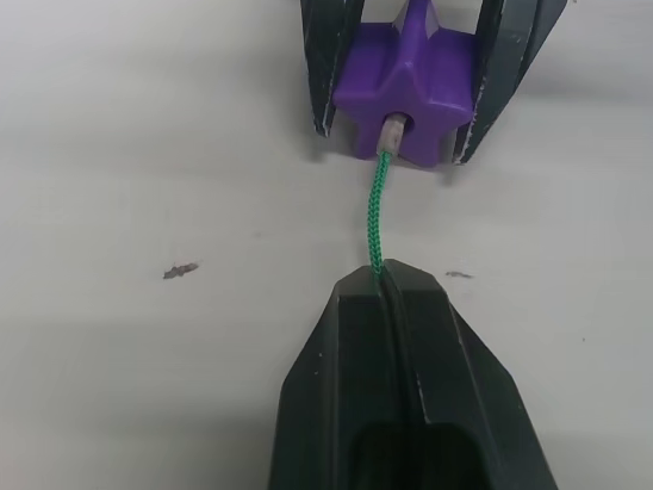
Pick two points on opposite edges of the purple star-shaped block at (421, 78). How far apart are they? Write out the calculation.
True size ≈ 3.2 cm
Opposite edges: (345, 67), (471, 86)
Size in the image = √((471 − 345)² + (86 − 67)²) = 127 px
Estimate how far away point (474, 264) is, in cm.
11.6
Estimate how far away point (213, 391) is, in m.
0.10
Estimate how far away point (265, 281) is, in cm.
11.2
